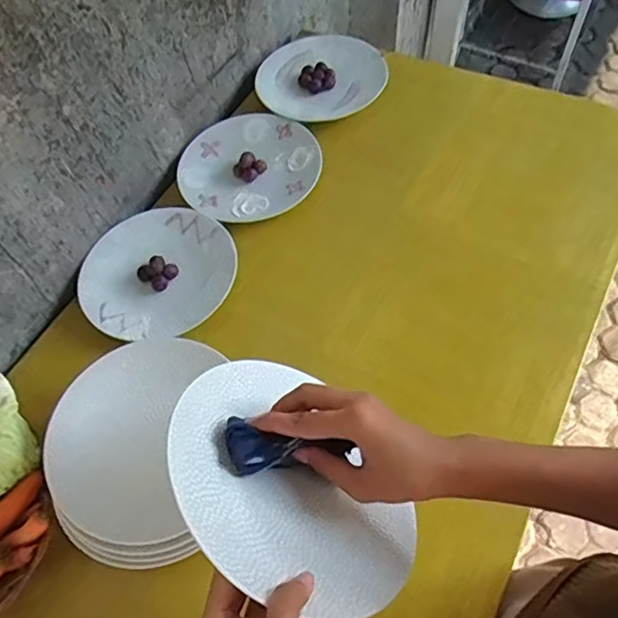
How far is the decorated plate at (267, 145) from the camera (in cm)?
82.3
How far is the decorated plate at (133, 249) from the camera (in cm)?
73.9
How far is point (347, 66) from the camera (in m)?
0.901
